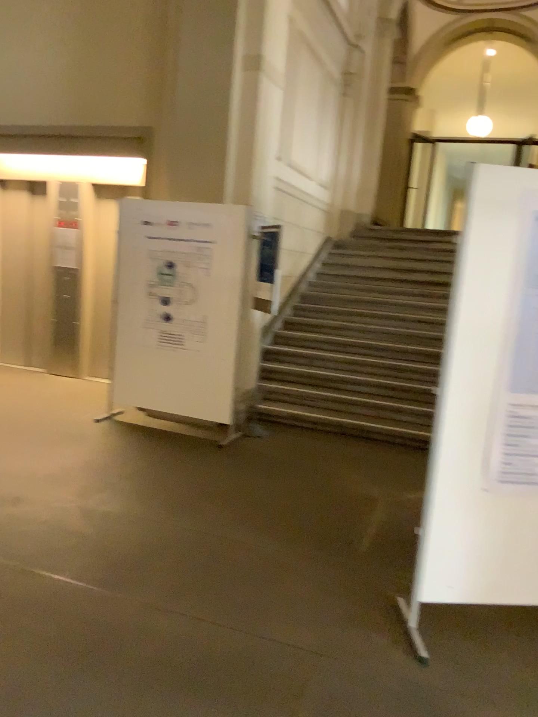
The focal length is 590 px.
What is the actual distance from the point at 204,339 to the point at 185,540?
2120 millimetres

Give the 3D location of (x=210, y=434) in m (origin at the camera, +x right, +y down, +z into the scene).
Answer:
(-0.50, 0.65, 4.95)

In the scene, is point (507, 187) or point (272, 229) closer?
point (507, 187)

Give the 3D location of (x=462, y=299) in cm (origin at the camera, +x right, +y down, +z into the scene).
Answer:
(76, -22, 234)

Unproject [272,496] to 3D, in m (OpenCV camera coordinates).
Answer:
(0.01, 0.91, 3.85)

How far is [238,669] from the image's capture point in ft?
7.23

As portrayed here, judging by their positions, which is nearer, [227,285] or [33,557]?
[33,557]

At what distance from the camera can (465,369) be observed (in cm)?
238

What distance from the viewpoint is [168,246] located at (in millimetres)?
4965

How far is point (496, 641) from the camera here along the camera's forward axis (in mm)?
2521

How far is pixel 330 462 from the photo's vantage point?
182 inches

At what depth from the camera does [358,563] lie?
3.08 m

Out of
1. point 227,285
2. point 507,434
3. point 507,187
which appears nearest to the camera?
point 507,187

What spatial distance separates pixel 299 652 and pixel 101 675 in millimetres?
752

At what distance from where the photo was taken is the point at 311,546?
3219mm

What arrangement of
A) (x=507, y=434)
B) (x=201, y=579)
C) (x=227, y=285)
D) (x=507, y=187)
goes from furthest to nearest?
(x=227, y=285)
(x=201, y=579)
(x=507, y=434)
(x=507, y=187)

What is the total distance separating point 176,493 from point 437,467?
1886 millimetres

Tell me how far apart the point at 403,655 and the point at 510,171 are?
6.37ft

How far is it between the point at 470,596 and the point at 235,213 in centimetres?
328

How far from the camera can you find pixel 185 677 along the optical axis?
214 cm

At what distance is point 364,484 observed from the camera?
4.22 m

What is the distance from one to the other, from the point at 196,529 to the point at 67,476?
1.10m
